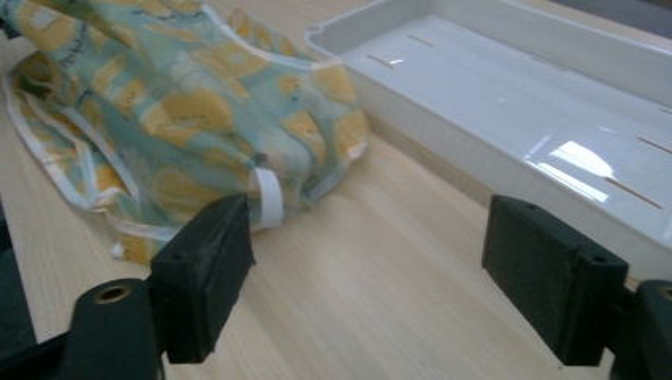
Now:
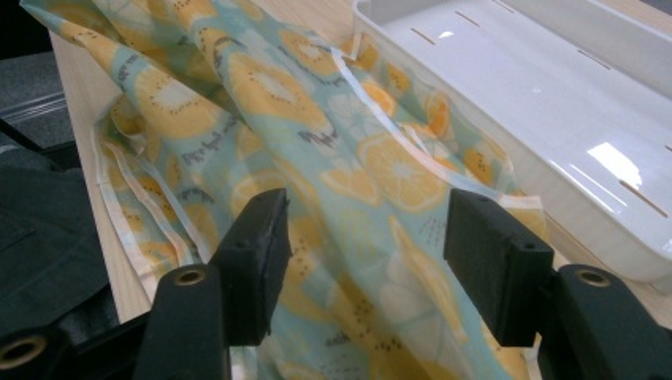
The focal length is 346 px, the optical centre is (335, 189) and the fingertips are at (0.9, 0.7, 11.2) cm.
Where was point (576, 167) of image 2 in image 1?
[549, 164]
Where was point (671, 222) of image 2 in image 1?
[666, 213]
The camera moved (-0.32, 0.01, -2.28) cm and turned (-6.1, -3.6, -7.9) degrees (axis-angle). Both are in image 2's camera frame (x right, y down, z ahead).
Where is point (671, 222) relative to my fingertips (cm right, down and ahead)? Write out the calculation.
In image 1: (666, 213)
Lens distortion: small
Corrected for the turn = (666, 213) rotated by (6.1, 3.6, 7.9) degrees = (703, 226)
Disparity in x = 703 − 671 = 32 px
Pixels from centre = 703 − 335 = 368 px
Depth = (focal length × move right − pixels from centre × move ahead) ÷ disparity = (346 × (-0.32) − 368 × (-2.28)) ÷ 32 = (-110.72 − (-839.04)) ÷ 32 = 728.32 ÷ 32 = 22.8 cm
Right of the camera ≈ 22.3 cm
Down from the camera ≈ 2.2 cm
From the fingertips = (right, down, depth) − fingertips = (22.3, 2.2, 22.8) − (0.9, 0.7, 11.2) = (21.4, 1.5, 11.6) cm
Between the fingers? no
